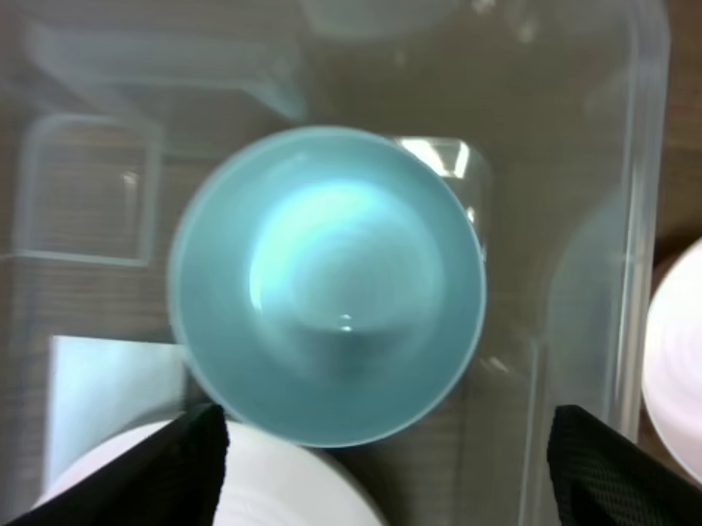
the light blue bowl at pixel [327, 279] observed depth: 8.6 inches
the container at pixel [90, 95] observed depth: 9.7 inches
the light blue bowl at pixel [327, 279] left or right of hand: left
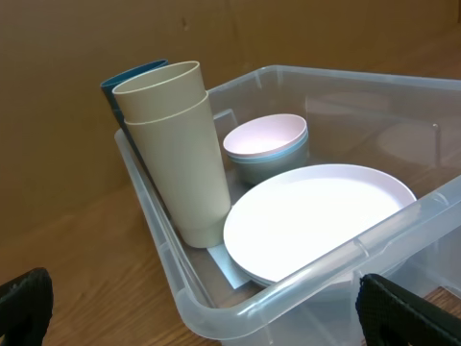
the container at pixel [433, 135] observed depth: 11.4 inches
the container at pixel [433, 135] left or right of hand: right
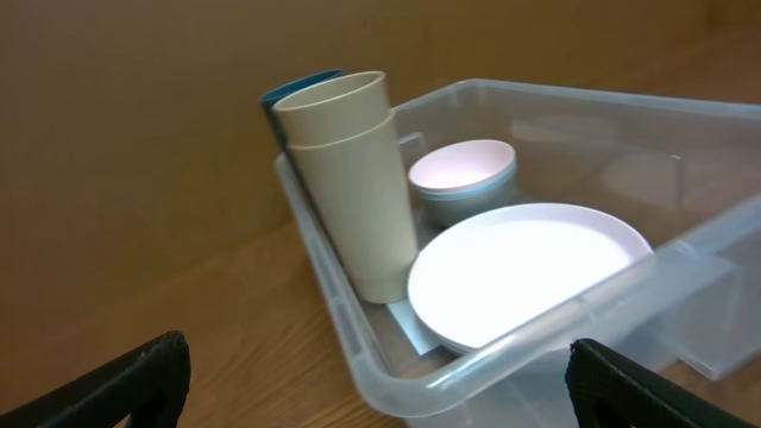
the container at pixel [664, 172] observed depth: 11.6 inches
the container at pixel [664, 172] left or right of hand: right
